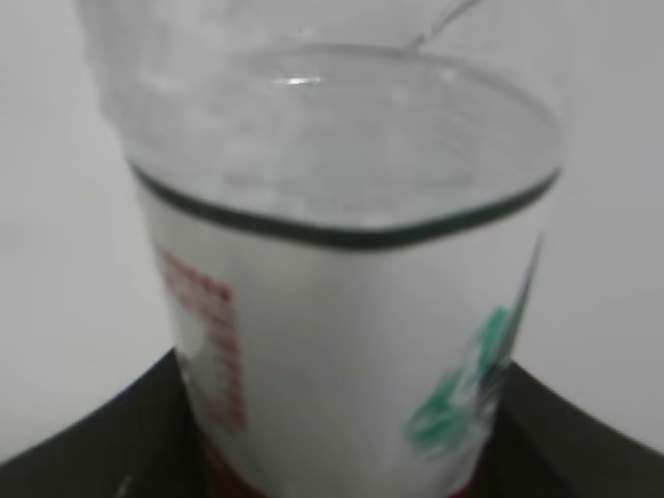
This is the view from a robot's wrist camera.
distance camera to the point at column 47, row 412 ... 25 cm
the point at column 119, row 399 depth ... 8 cm
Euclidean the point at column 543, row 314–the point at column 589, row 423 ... 20 cm
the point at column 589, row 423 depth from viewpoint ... 7 cm
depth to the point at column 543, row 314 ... 26 cm
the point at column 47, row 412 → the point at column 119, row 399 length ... 21 cm
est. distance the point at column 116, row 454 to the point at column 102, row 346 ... 25 cm
